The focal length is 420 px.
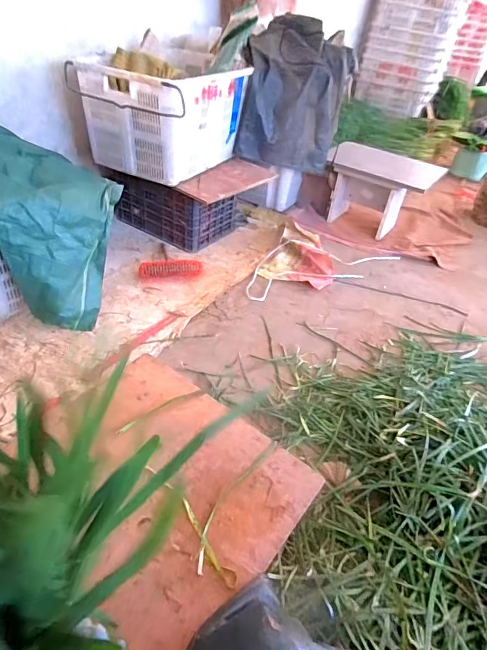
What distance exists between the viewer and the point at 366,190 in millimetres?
1806

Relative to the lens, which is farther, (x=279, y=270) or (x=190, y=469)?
(x=279, y=270)

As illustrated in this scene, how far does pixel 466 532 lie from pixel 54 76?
1817 millimetres

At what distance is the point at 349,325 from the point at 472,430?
0.516 metres

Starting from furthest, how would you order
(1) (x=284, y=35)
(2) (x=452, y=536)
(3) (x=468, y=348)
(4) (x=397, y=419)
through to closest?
(1) (x=284, y=35), (3) (x=468, y=348), (4) (x=397, y=419), (2) (x=452, y=536)

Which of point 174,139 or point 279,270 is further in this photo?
point 279,270

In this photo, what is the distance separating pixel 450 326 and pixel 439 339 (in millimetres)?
97

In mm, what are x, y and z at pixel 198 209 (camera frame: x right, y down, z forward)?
(-167, -426, 1546)

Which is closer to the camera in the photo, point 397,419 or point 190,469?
point 190,469

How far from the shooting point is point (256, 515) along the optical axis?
0.575m

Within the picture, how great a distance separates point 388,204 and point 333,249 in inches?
12.60

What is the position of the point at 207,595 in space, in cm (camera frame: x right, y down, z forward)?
(-4.3, 32.1, 49.6)

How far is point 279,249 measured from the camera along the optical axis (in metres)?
1.670

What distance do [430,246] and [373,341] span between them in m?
0.686

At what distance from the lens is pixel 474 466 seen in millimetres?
885

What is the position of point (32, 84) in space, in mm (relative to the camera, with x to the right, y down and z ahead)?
(-717, -816, 1419)

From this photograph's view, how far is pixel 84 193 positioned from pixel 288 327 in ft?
2.401

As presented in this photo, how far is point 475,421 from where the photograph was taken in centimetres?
101.0

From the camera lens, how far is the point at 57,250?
1156mm

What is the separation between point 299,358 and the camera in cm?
124.6

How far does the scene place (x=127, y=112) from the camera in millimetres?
1371

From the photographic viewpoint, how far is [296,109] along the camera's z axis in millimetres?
1618

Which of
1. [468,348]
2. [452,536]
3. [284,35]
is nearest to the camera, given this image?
[452,536]
